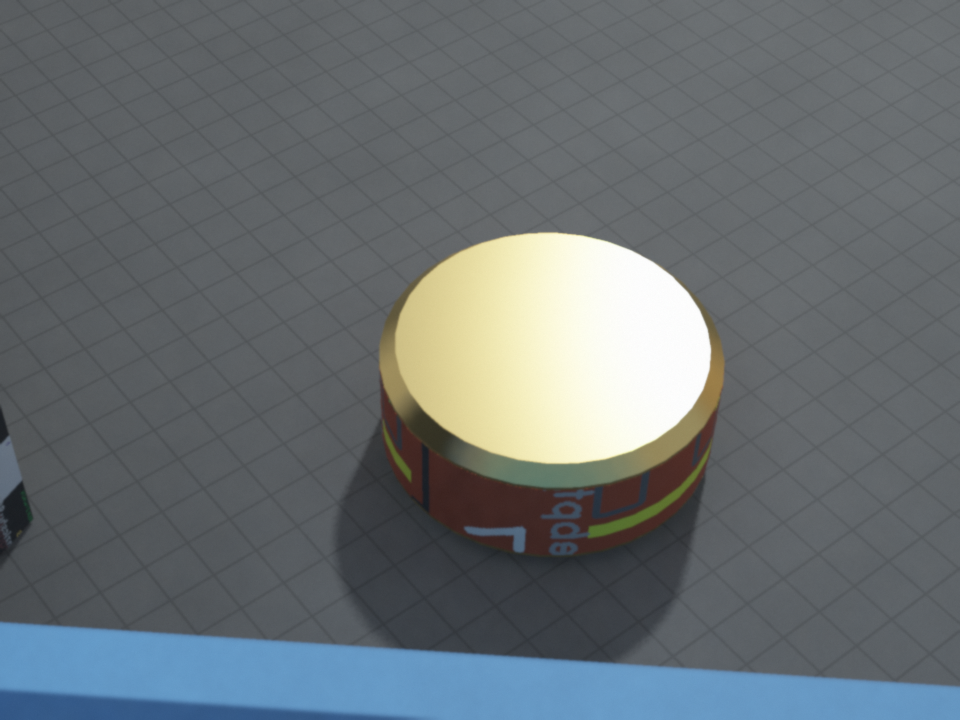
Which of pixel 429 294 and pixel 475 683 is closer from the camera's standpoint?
pixel 475 683

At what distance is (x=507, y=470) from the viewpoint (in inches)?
15.31

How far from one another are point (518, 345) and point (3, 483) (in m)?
0.13

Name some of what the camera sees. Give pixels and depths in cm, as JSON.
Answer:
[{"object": "can", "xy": [549, 394], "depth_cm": 40.2}]

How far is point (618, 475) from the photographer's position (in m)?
0.39

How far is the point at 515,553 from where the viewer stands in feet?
1.34

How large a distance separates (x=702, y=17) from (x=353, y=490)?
22.8 centimetres

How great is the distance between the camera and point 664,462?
1.295 ft

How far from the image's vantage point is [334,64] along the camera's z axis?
0.54 m

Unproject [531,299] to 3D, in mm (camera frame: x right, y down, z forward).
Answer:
(13, -15, 423)

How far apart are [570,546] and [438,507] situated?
3.3cm

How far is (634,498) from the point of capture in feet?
1.31

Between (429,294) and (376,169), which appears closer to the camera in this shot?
(429,294)

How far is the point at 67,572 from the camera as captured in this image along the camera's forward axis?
40.7 cm

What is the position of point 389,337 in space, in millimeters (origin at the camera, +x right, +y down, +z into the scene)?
(-22, -6, 416)

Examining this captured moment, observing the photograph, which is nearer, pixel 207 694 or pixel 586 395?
pixel 207 694

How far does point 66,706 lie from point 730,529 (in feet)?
0.83

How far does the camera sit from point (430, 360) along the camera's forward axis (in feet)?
1.34
